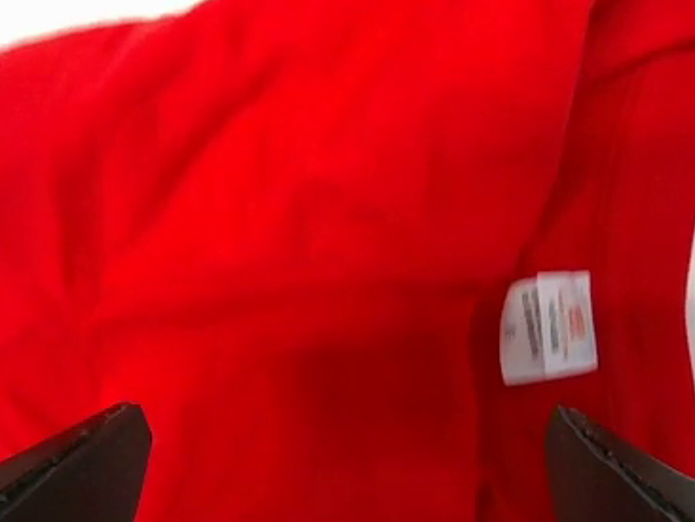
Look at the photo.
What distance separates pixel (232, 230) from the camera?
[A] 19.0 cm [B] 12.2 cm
A
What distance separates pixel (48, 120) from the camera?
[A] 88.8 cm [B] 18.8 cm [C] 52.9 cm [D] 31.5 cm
B
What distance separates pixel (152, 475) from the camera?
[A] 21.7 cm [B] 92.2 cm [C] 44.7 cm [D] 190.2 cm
A
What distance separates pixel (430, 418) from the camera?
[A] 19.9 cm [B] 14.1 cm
A
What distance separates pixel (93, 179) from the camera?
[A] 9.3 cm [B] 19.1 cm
B
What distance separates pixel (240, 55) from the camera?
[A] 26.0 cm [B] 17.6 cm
B
